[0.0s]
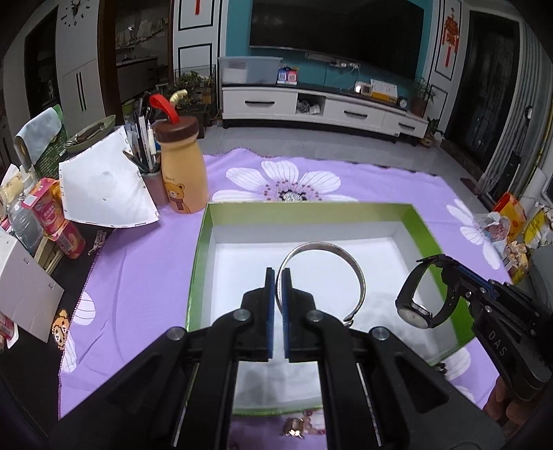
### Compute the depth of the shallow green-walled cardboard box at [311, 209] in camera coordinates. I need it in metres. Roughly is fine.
Estimated at 0.25 m.

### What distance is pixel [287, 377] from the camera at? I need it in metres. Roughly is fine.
Approximately 0.16 m.

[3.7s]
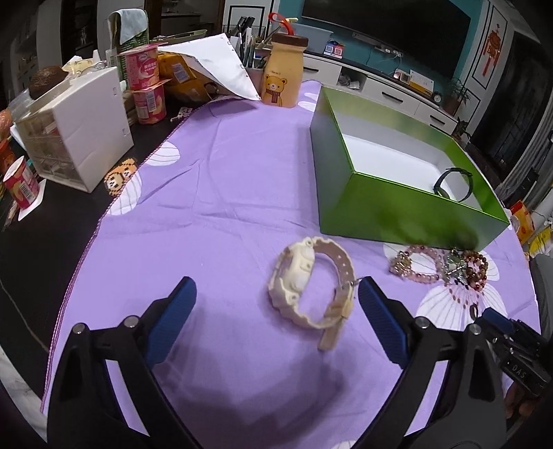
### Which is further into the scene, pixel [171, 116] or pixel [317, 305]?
My answer is pixel [171, 116].

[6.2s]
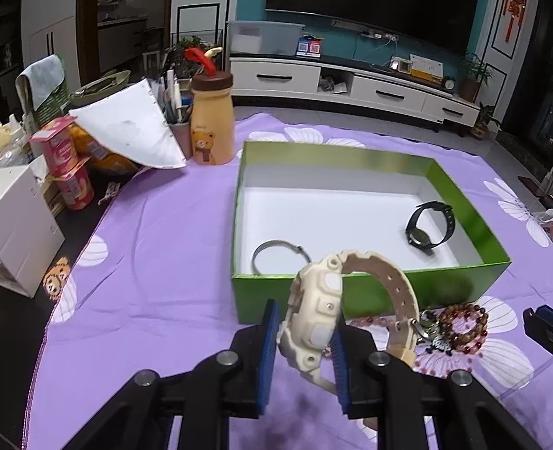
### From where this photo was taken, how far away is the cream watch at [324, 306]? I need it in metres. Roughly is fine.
I'd say 0.09 m.

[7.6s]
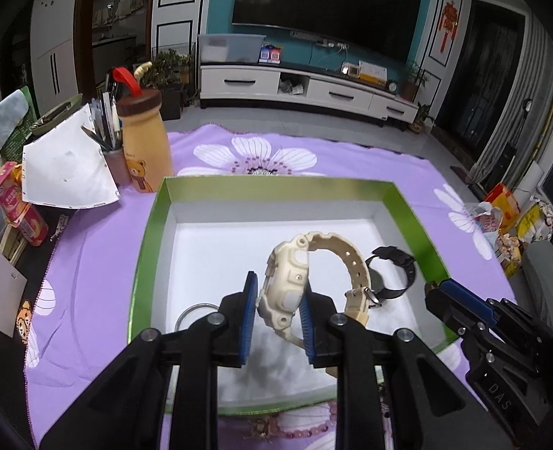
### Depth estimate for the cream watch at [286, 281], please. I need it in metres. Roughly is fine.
I'd say 0.09 m.

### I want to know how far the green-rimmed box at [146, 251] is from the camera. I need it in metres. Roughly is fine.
Looks like 0.15 m.

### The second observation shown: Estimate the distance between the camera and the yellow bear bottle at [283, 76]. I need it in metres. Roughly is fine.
Around 0.30 m.

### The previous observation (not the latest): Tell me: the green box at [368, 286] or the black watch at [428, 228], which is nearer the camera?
The green box is closer.

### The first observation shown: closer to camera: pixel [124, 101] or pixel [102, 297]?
It's pixel [102, 297].

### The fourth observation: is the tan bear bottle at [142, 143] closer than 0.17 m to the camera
no

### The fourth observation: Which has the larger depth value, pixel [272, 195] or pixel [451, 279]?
Pixel [272, 195], by depth.

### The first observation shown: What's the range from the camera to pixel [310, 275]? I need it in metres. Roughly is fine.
About 0.25 m from the camera.

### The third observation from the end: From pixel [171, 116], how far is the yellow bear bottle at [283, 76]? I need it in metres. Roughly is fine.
0.20 m

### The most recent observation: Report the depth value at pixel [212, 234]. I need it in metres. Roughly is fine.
Roughly 0.25 m.

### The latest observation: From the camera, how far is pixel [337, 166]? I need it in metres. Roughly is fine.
Its depth is about 0.39 m.

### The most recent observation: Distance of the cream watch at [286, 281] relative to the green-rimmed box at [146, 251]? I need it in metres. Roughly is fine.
Looks like 0.12 m.

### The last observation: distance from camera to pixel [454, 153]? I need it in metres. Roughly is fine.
Around 1.88 m.

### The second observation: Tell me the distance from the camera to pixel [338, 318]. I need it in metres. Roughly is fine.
That's 0.13 m.

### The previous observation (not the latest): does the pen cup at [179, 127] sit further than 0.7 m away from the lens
no

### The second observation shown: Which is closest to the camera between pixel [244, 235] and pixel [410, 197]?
Going with pixel [410, 197].

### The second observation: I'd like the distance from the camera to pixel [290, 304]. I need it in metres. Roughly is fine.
0.12 m or so.

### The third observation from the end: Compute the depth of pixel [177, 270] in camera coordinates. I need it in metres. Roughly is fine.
Looks like 0.15 m.

